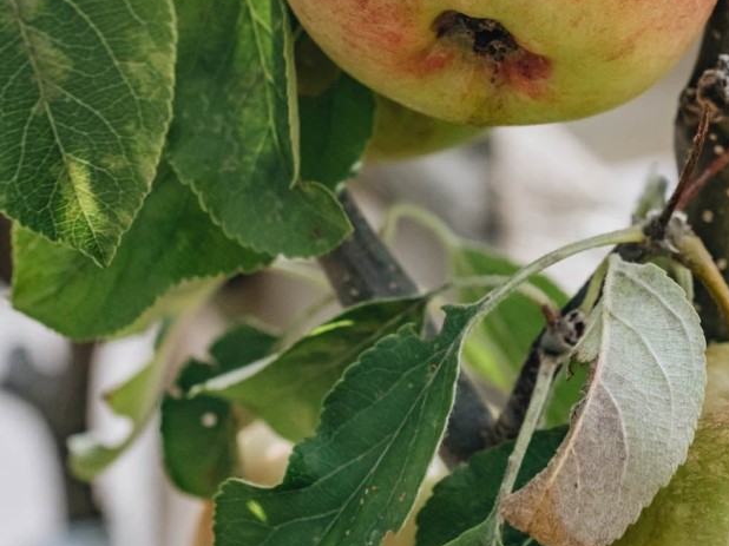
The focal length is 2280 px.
Of the twig at (389, 278) and the green leaf at (327, 499), the one farther from the camera is the twig.
From the viewpoint of this photo, point (32, 93) is 0.324 m away.
Seen from the camera, point (387, 393) lies at a depth of 0.354 m.
The apple stem at (721, 301) sits 0.366 m from the camera.
The z-distance from the camera to point (242, 97) is 0.372 m.
The distance separating the apple stem at (721, 301) and the green leaf at (327, 499) is roughly 0.070 m.
The camera is separated from point (269, 106) by 0.371 m.
The vector from the twig at (389, 278) to point (242, 97) has a length of 0.059 m.
